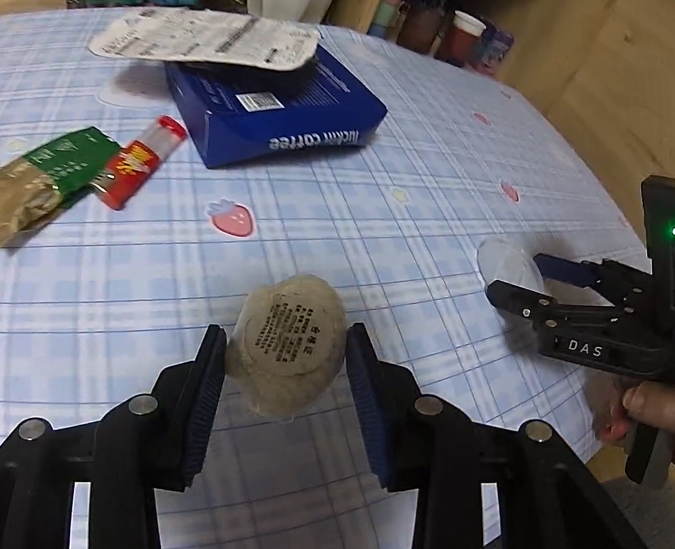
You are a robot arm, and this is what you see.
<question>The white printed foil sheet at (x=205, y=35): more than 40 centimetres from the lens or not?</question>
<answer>no</answer>
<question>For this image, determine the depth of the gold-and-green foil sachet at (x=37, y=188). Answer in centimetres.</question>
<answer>about 15.7 centimetres</answer>
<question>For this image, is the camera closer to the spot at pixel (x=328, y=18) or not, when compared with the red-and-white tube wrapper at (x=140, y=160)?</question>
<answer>no</answer>
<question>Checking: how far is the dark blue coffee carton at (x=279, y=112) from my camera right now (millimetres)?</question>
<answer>about 229 millimetres</answer>
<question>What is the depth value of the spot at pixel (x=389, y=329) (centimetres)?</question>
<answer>about 21.5 centimetres</answer>
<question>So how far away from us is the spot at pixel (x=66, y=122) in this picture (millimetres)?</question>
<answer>about 207 millimetres</answer>
